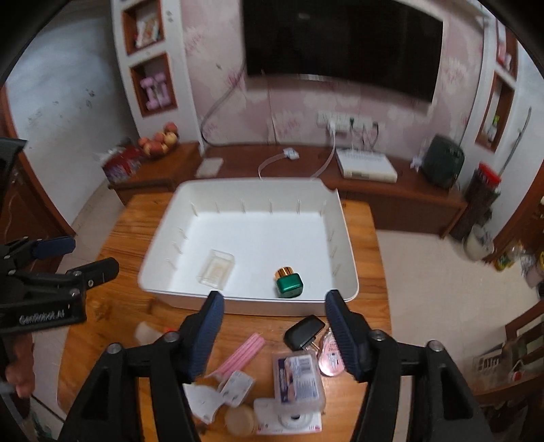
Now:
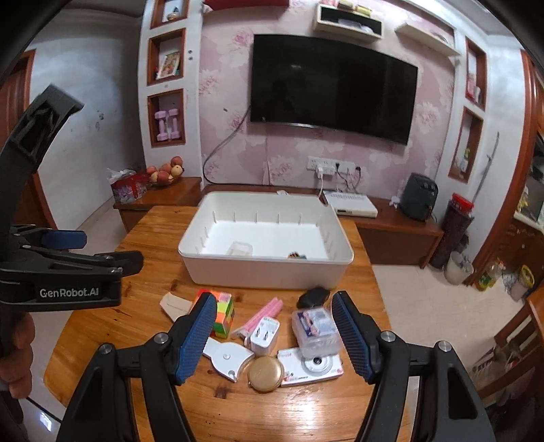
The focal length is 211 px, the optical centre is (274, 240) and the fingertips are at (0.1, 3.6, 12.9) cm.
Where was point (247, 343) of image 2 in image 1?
[221, 390]
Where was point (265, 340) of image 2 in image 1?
[235, 400]
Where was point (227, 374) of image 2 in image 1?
[202, 418]
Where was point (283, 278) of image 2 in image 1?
[268, 309]
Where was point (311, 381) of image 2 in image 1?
[286, 434]
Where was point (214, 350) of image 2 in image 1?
[189, 392]
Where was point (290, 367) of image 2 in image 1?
[265, 419]
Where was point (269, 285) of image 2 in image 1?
[252, 313]
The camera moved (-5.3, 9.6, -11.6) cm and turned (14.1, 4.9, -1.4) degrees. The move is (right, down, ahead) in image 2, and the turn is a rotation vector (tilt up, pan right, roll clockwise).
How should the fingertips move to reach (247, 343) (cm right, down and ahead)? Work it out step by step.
In image 1: (221, 390)
Lens distortion: too large to triangulate
Depth by eye ≈ 27.8 cm
Right of the camera ≈ -4.0 cm
Down from the camera ≈ 15.1 cm
From the fingertips = (right, down, depth) - fingertips = (-4.0, 15.1, 27.8) - (0.1, 3.6, 12.9) = (-4.1, 11.5, 14.9) cm
Is that point where the fingertips would close? no
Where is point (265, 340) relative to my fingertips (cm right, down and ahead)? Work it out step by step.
In image 1: (235, 400)
Lens distortion: too large to triangulate
Depth by eye ≈ 25.3 cm
Right of the camera ≈ -1.2 cm
Down from the camera ≈ 13.1 cm
From the fingertips = (right, down, depth) - fingertips = (-1.2, 13.1, 25.3) - (0.1, 3.6, 12.9) = (-1.3, 9.5, 12.4) cm
Is that point where the fingertips would close? no
